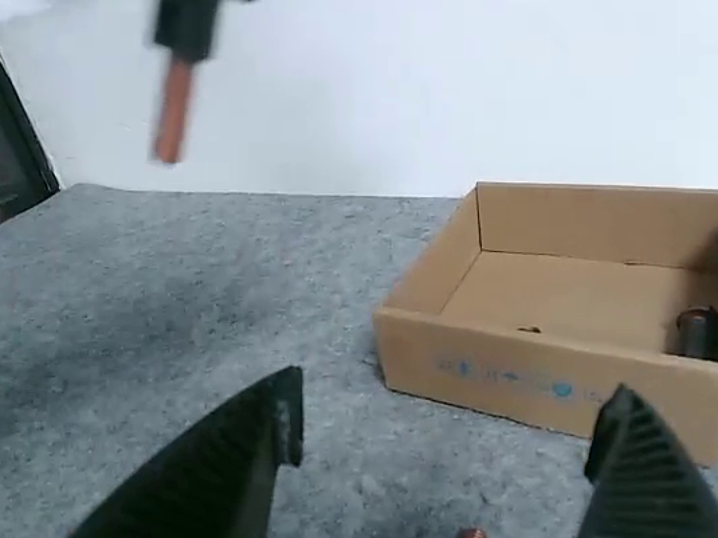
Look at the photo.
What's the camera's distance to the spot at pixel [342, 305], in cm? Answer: 39.7 centimetres, roughly.
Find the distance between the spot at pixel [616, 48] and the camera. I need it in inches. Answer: Somewhere near 15.7 inches.
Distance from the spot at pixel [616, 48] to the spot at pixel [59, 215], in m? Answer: It comes to 0.554 metres.
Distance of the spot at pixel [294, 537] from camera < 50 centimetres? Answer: Yes
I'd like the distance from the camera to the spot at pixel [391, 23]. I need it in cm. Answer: The depth is 45.0 centimetres.
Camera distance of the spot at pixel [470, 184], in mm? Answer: Estimated at 495 millimetres.
